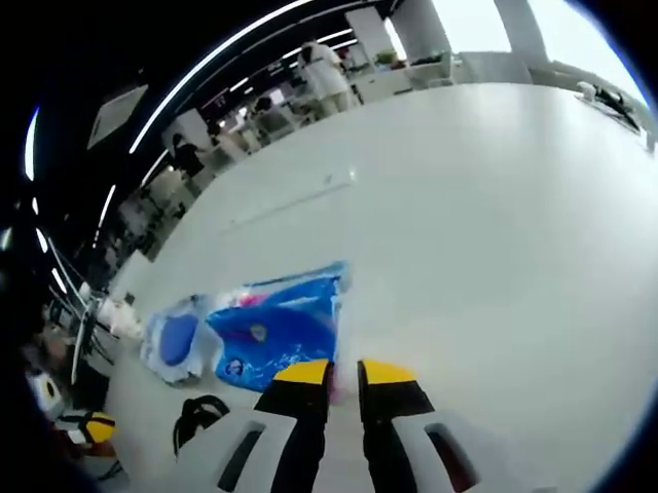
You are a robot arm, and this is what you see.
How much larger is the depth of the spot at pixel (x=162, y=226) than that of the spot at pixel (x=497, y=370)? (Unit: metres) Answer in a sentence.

The front-to-back separation from the spot at pixel (x=497, y=370) back to the spot at pixel (x=162, y=226) is 3.102 metres.

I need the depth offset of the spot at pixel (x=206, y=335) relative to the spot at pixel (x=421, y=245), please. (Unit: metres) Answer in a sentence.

The extra depth of the spot at pixel (x=206, y=335) over the spot at pixel (x=421, y=245) is 0.032 metres.

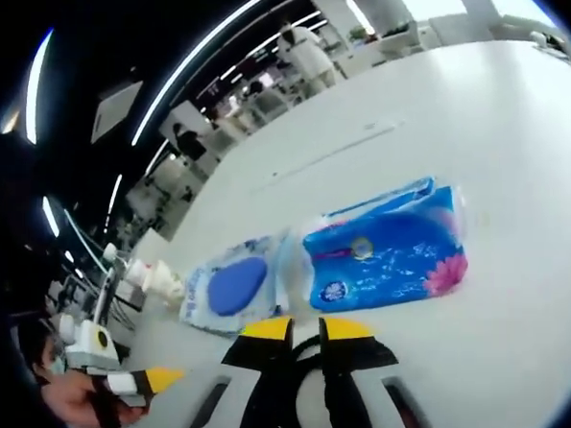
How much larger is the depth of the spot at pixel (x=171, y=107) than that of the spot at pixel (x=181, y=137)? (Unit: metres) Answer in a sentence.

The front-to-back separation from the spot at pixel (x=181, y=137) back to the spot at pixel (x=171, y=107) is 0.622 metres.

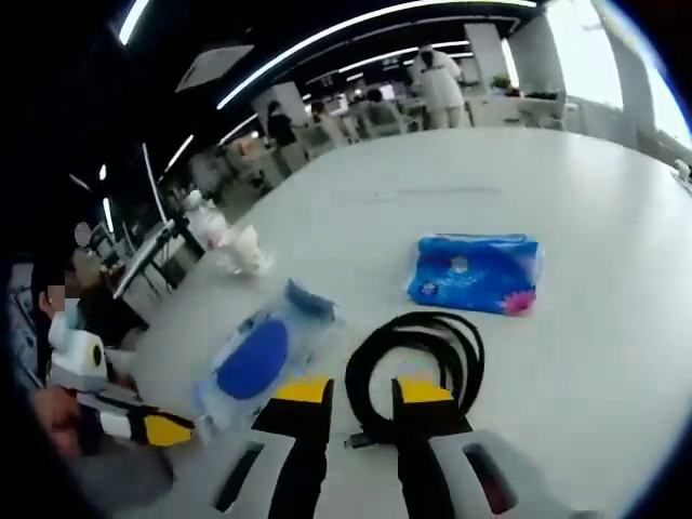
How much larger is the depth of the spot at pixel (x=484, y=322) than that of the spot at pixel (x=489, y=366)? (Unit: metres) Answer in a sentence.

The front-to-back separation from the spot at pixel (x=489, y=366) back to the spot at pixel (x=484, y=322) is 0.028 metres.

